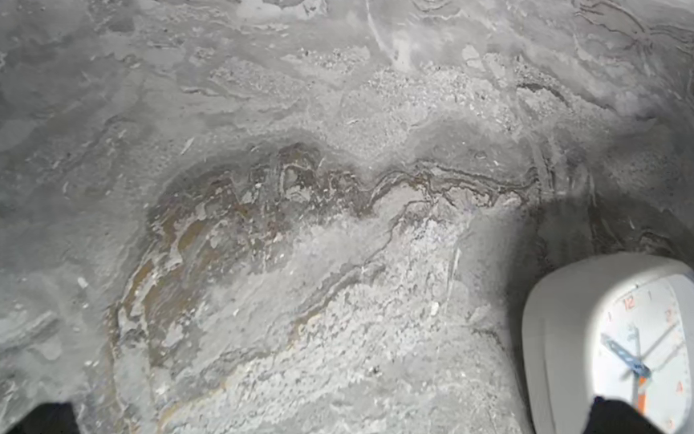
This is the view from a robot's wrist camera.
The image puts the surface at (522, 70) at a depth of 30.7 cm.
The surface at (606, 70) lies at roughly 34.1 cm from the camera.
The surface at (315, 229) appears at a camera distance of 23.8 cm.
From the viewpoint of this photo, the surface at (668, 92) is 36.7 cm away.
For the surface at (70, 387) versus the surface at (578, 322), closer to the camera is the surface at (70, 387).
